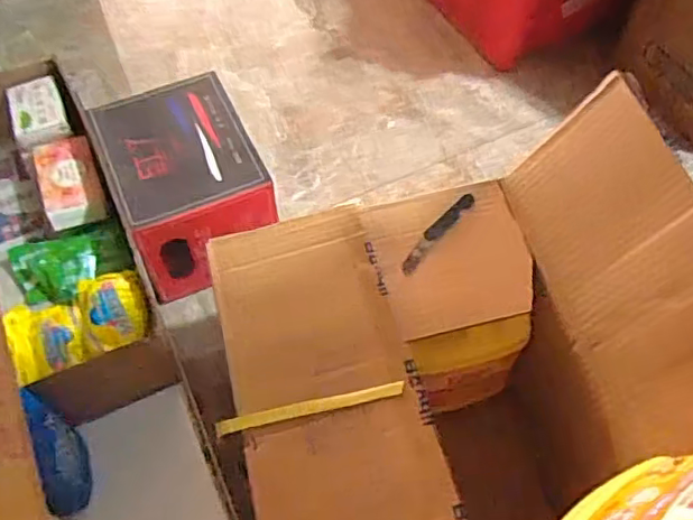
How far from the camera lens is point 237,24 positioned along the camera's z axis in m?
1.15

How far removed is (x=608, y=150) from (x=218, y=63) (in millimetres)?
707

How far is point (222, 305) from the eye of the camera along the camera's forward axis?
0.60 m

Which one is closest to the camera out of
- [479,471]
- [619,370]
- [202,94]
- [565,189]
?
[619,370]

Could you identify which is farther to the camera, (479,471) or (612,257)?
(479,471)

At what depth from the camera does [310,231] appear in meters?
0.63

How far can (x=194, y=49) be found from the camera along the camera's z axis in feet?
3.65

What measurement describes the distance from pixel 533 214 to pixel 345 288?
0.20 metres

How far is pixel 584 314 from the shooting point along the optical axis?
0.59 m

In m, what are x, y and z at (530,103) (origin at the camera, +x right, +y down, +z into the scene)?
(0.294, -0.249, 1.056)

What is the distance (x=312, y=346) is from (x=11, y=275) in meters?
0.37

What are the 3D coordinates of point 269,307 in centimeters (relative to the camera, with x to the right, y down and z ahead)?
(-7.0, 4.3, 60.3)

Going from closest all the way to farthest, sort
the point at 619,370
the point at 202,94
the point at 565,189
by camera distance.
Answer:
1. the point at 619,370
2. the point at 565,189
3. the point at 202,94

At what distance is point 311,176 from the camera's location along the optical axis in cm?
98.2

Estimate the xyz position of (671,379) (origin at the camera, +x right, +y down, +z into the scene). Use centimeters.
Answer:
(25.7, 9.4, 52.3)

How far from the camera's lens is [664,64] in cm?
99.4

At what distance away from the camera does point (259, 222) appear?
79.7cm

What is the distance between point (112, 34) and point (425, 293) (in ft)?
2.56

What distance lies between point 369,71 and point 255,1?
26.6 centimetres

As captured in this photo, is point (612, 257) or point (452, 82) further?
point (452, 82)

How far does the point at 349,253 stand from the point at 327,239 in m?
0.03

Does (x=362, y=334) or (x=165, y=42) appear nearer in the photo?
(x=362, y=334)

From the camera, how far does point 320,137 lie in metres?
1.02
